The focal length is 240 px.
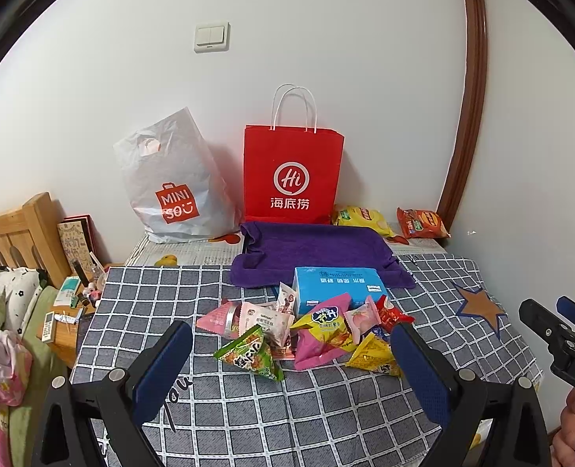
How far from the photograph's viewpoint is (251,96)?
548mm

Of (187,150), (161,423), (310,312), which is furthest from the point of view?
(187,150)

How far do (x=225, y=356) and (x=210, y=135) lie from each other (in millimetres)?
537

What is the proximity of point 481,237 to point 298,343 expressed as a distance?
0.688 meters

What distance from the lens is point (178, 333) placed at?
89 mm

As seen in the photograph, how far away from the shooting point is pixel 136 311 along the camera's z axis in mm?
359

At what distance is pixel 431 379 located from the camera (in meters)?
0.062

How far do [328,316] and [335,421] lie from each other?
146 mm

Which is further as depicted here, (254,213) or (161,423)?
(254,213)

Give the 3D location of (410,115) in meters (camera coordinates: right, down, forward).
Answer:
(0.367, -0.365, 0.604)

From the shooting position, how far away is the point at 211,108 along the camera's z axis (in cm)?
55.0

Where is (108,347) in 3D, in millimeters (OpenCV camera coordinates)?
(-286, 172, 274)

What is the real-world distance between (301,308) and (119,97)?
2.339 ft

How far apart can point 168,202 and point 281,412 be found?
490mm

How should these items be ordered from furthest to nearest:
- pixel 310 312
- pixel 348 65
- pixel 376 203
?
pixel 376 203, pixel 348 65, pixel 310 312

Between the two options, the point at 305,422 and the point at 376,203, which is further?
the point at 376,203

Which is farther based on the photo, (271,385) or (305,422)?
(271,385)

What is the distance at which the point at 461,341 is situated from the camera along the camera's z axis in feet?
1.070

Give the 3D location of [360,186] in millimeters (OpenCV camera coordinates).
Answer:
(223, -148, 716)

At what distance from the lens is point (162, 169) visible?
1.496 ft

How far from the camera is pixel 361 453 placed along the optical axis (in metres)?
0.191

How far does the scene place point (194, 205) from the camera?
52.6 centimetres

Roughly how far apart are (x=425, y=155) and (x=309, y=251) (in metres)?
0.510
